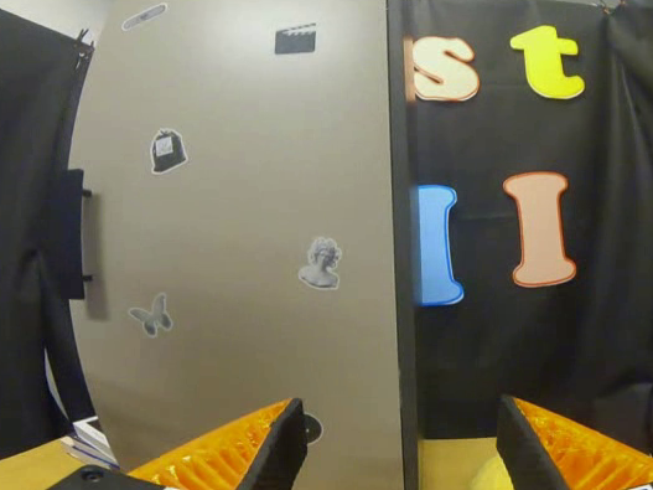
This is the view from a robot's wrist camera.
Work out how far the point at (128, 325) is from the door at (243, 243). 17.2 cm
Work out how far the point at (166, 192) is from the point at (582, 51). 111.9 cm
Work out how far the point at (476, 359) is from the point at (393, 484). 57.4 cm
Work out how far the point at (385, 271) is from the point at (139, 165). 28.6 cm
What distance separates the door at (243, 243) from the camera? 36.7 cm
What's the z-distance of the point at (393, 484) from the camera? 34.8 cm
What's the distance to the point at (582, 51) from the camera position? 81.1 cm
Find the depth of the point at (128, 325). 38.3 cm
